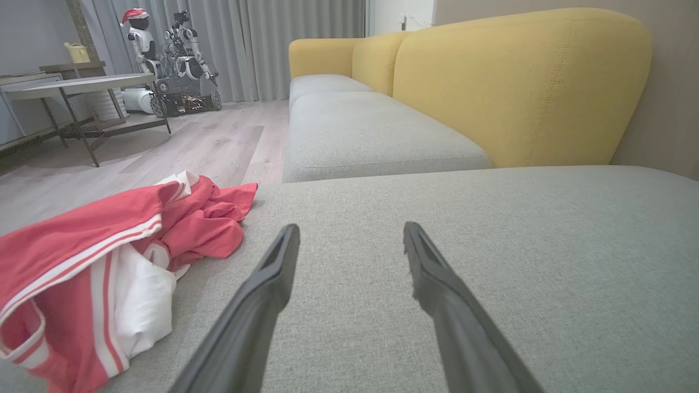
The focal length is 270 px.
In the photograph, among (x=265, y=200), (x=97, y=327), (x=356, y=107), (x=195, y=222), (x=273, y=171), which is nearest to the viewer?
(x=97, y=327)

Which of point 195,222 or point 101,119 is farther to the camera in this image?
point 101,119

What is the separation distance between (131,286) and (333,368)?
17.3 centimetres

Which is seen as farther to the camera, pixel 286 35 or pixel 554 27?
pixel 286 35

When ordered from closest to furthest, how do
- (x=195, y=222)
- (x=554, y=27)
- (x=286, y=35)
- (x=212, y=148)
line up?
(x=195, y=222), (x=554, y=27), (x=212, y=148), (x=286, y=35)

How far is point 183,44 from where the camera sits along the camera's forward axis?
8.987ft

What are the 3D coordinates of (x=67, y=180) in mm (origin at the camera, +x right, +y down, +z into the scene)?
(-1537, -151, 1385)

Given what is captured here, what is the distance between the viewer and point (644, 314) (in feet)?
0.73

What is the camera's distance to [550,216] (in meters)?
0.35

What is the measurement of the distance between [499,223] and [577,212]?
12.1cm

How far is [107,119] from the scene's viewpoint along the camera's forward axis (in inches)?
99.97

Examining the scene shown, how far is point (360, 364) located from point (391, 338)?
33 millimetres

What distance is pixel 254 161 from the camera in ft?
5.17

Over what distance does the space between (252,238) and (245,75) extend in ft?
12.01

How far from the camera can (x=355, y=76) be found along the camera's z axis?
2.49 meters

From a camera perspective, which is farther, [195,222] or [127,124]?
[127,124]

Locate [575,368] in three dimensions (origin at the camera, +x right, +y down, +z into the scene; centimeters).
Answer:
(17.2, 12.2, 19.2)

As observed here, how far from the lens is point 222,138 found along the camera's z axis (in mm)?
2002

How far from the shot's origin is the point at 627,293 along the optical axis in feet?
0.79

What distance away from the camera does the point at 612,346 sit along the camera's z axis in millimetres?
203

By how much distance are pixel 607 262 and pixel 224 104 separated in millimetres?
3800

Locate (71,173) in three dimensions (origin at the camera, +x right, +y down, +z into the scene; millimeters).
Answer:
(-1618, -202, 1477)

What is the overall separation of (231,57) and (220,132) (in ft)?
5.55
